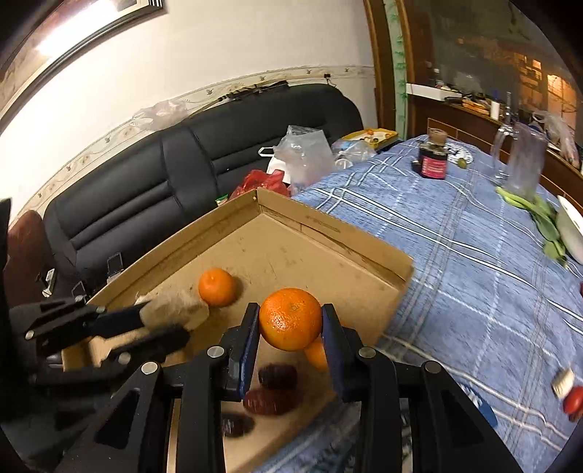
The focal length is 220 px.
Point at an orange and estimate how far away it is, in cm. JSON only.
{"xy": [290, 316], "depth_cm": 10.3}
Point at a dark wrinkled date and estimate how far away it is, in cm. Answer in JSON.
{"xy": [276, 375], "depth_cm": 13.2}
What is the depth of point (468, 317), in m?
0.15
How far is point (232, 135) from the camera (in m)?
0.87
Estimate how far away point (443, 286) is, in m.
0.18
